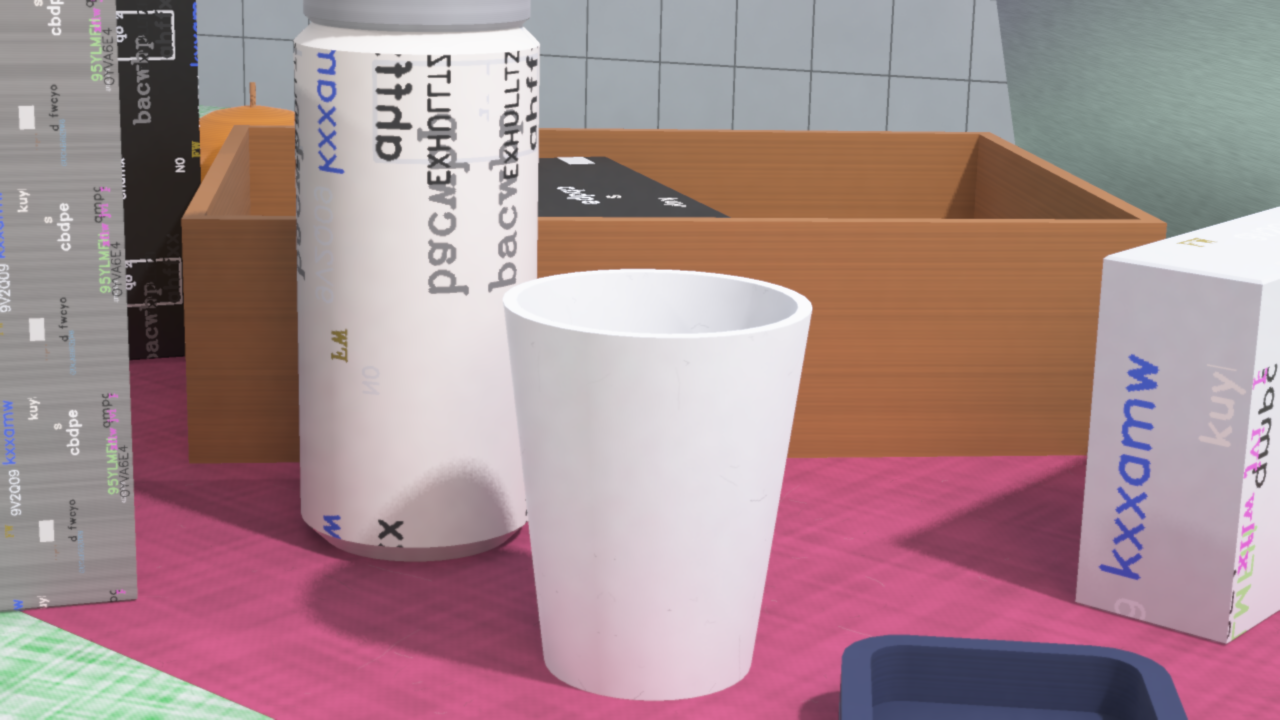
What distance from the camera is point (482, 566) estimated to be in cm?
54.5

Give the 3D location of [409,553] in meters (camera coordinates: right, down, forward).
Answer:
(-0.060, 0.051, 0.543)

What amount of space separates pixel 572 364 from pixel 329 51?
12.5 cm

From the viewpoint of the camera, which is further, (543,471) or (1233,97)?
(1233,97)

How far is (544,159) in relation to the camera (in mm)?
779

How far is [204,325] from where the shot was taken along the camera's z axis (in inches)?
24.24

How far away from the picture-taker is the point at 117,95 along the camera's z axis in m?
0.483

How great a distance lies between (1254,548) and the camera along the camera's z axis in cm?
50.6

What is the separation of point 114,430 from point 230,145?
26.6cm

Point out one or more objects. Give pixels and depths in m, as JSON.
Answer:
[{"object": "cup", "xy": [652, 468], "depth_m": 0.442}]

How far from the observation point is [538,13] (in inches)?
52.43

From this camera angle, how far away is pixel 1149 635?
509mm

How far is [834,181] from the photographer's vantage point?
2.709 ft

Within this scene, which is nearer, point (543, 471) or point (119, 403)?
point (543, 471)

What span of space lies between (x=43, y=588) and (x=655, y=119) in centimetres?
85.9

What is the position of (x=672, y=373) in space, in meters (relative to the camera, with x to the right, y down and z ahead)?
(0.007, 0.003, 0.435)

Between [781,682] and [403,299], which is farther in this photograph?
[403,299]

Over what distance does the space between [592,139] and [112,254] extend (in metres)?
0.342
